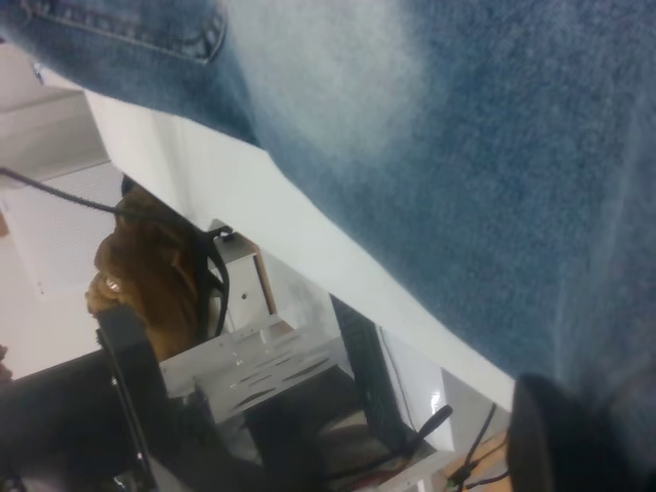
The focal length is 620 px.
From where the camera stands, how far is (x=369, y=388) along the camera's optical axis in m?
1.350

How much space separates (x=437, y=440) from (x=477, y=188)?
1.109 metres

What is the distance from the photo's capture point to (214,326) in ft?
8.765

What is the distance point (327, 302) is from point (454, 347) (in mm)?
1227

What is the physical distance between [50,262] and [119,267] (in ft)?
5.844

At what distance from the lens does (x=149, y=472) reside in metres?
0.488

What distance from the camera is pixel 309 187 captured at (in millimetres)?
253

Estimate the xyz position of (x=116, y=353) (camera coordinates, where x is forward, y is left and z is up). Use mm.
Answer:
(468, 154, -75)

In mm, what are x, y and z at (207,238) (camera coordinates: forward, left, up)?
(2490, 462, 55)

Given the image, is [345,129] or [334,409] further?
[334,409]

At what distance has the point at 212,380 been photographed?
1.456m

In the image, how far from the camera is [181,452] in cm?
47.9

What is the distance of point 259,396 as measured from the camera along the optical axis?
1384 mm

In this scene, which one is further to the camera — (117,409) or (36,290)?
(36,290)

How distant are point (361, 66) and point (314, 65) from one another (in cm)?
2.8

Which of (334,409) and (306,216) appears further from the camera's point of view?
(334,409)

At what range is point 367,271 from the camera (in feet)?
0.892
